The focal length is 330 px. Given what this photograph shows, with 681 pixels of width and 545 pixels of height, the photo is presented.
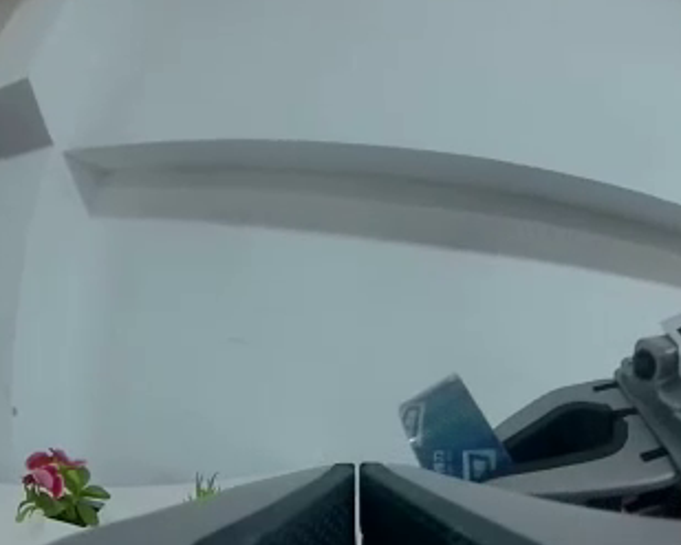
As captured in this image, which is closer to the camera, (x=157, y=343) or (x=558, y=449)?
(x=558, y=449)

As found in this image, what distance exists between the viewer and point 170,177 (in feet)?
2.849

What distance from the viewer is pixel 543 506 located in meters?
0.060

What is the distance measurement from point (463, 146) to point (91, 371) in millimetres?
1119

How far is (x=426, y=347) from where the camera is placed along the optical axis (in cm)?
71.4

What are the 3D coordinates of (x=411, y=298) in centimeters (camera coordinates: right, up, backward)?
(15.9, -5.8, -73.5)

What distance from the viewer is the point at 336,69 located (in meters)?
0.683

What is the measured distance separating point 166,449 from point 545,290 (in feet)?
3.406

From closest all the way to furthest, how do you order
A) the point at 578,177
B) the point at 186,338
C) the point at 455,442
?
1. the point at 455,442
2. the point at 578,177
3. the point at 186,338

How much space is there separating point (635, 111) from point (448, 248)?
0.566 metres

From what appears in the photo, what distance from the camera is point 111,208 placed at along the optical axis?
2.909 feet

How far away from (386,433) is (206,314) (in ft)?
1.712

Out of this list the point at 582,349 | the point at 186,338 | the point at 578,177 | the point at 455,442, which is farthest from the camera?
the point at 186,338

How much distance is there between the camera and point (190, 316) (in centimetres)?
79.9

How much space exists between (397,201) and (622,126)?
55.0 centimetres

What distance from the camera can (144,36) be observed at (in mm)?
798

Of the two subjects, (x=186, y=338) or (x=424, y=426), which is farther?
(x=186, y=338)

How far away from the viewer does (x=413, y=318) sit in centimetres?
72.8

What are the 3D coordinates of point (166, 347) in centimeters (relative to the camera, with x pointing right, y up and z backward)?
(-45.3, -18.7, -79.7)

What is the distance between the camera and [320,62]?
0.691 metres

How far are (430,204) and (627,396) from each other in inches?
25.82

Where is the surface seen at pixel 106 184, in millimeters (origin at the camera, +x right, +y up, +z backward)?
(-710, 281, -903)

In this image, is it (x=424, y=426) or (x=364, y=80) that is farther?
(x=364, y=80)
